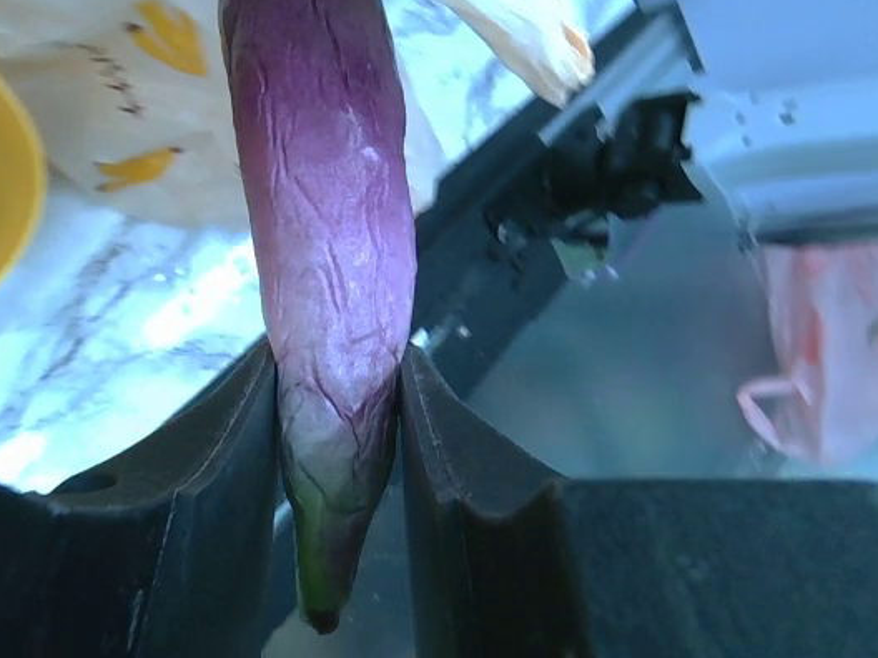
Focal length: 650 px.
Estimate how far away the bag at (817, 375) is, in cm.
81.2
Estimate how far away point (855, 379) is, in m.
0.777
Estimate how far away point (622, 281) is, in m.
0.673
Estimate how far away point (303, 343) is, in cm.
11.6
